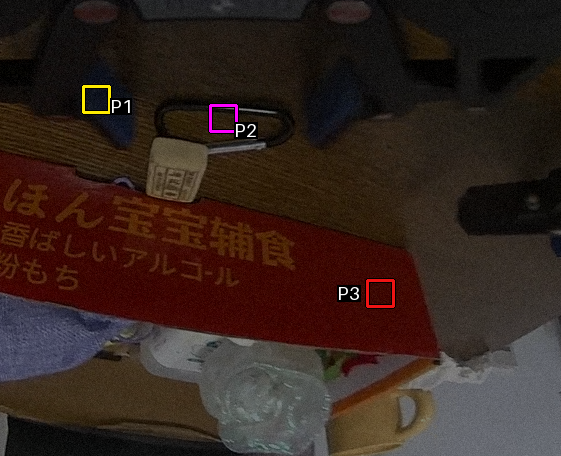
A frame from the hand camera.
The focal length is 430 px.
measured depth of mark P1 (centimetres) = 9.0
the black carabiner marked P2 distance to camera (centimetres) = 16.8
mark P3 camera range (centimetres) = 21.7
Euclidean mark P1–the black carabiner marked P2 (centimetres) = 8.1
